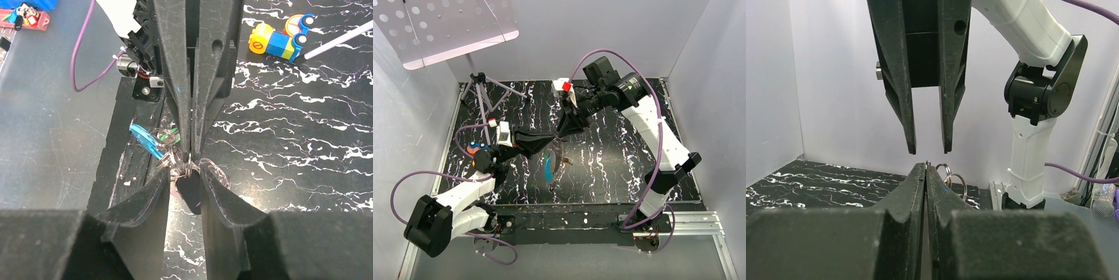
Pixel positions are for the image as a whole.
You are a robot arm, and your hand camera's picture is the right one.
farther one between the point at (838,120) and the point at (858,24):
point at (838,120)
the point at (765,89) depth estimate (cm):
71
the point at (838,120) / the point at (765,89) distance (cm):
24
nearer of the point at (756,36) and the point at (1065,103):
point at (1065,103)
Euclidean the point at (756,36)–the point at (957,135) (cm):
67
